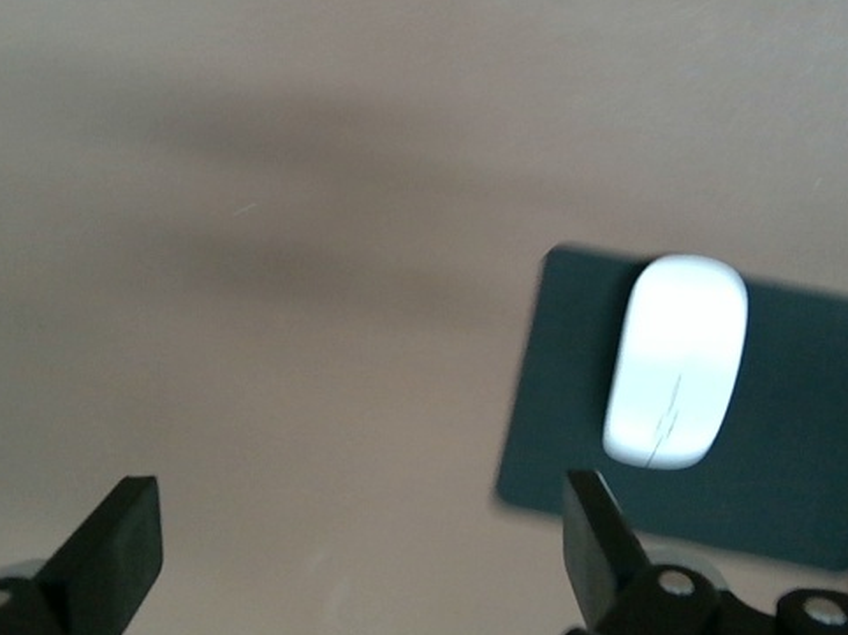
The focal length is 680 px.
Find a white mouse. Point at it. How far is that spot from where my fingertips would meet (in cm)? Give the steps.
Where the fingertips would meet: at (365, 485), depth ≈ 16.4 cm
White mouse: at (687, 312), depth ≈ 33.7 cm
Ahead = object depth - fingertip depth = 33.7 - 16.4 = 17.3 cm
Right of the fingertips ≈ 14.8 cm
Down from the fingertips ≈ -2.0 cm
Distance = √(ahead² + right² + down²) = √(17.3² + 14.8² + (-2.0)²) = 22.9 cm
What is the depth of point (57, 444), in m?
0.418
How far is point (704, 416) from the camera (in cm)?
34.8
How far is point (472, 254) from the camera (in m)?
0.363
